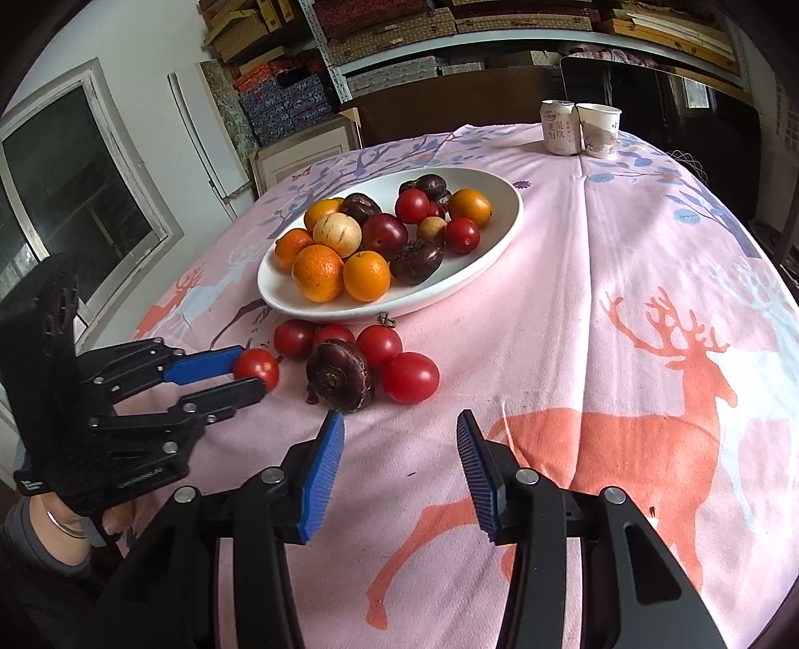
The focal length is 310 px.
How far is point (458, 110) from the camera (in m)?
0.955
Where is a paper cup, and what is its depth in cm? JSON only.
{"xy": [598, 120], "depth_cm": 29.2}
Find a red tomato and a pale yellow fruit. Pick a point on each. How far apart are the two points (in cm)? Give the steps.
Red tomato: pixel (412, 377), depth ~ 16.3 cm
Pale yellow fruit: pixel (337, 230), depth ~ 22.7 cm
Gap in the image plane ~ 12.0 cm
Depth gap = 22.7 - 16.3 = 6.4 cm
Straight-line distance = sqrt(gap in the image plane**2 + depth gap**2) = sqrt(12.0**2 + 6.4**2) = 13.6 cm
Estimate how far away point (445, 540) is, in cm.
11.7
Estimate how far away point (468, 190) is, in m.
0.246
